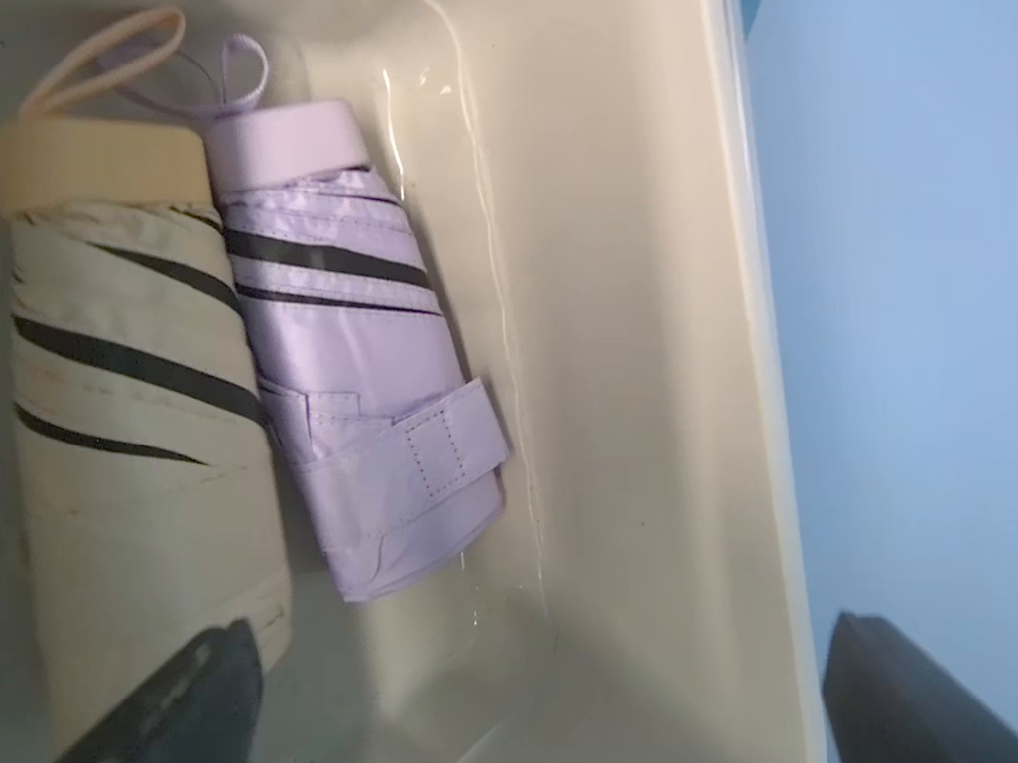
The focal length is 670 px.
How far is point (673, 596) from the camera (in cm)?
22.7
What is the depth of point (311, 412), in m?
0.198
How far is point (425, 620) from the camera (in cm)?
26.8
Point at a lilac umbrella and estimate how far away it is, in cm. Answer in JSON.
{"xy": [365, 348], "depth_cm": 20.6}
